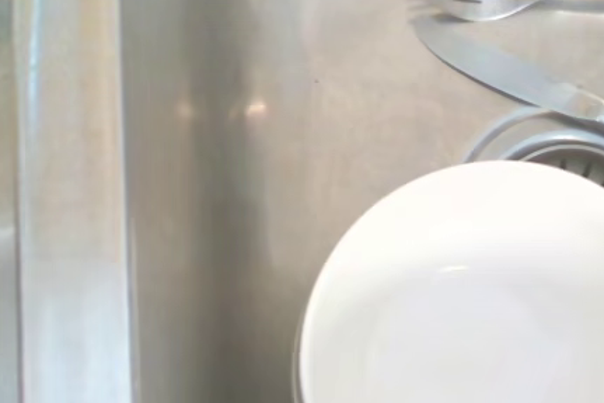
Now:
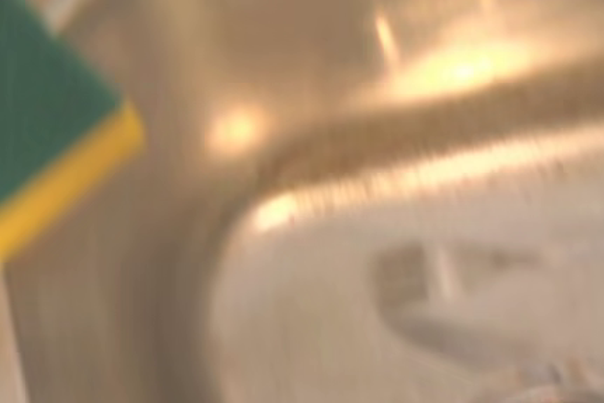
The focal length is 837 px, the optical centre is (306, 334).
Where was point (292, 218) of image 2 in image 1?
out of view
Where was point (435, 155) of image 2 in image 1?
out of view
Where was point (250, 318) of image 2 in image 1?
[291, 14]
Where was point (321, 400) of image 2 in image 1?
[348, 103]
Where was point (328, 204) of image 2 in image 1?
out of view
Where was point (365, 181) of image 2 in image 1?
out of view
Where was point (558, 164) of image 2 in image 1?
out of view
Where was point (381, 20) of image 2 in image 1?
out of view
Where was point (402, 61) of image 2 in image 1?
out of view
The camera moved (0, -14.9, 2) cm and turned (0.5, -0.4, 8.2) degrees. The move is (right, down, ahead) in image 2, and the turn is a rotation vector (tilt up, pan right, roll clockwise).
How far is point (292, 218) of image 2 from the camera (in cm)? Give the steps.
In image 1: out of view, so can't triangulate
Depth ≈ 41.4 cm
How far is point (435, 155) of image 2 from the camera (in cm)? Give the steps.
In image 1: out of view, so can't triangulate
Depth ≈ 41.5 cm
